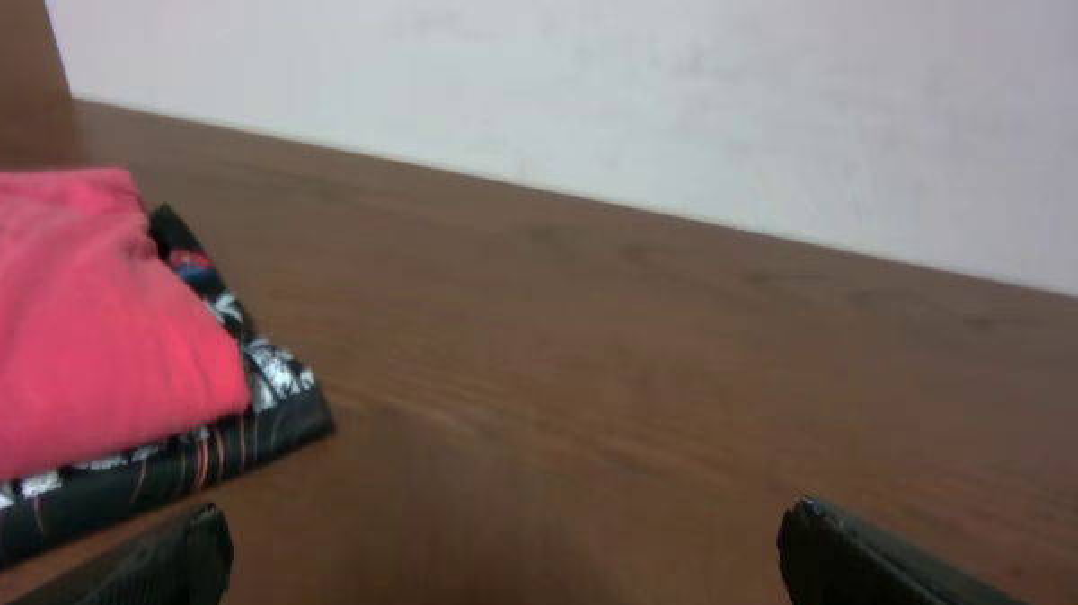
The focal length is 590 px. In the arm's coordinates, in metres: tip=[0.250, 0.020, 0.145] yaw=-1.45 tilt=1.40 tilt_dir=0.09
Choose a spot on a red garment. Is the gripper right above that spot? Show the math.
Red garment: at (85, 365)
Where the gripper would land: below the picture
Gap right in the picture ≈ -0.150 m
Gap up in the picture ≈ 0.114 m
Picture right, in the arm's axes = (cos(yaw), sin(yaw)) = (cos(-1.45), sin(-1.45)) = (0.121, -0.993)
Picture up, in the arm's axes = (-sin(yaw), cos(yaw)) = (0.993, 0.121)
Move = gap right * picture right + gap up * picture up = -0.150 * (0.121, -0.993) + 0.114 * (0.993, 0.121) = (0.095, 0.163) m
Goal = tip + move = (0.250, 0.020) + (0.095, 0.163) = (0.345, 0.183) m
Distance to move = sqrt(0.095^2 + 0.163^2) = 0.189 m
Lined up (within 0.02 m)? 0.189 >= 0.02, so no
